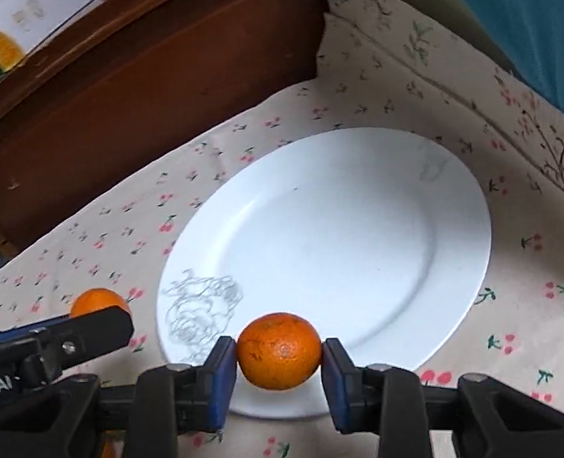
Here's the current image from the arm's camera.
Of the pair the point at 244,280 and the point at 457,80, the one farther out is the point at 244,280.
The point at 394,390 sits 9 centimetres from the camera.
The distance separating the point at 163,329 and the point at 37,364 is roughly 15 centimetres.
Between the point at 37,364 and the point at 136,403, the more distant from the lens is the point at 37,364.
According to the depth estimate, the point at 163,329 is 26 centimetres from the camera.
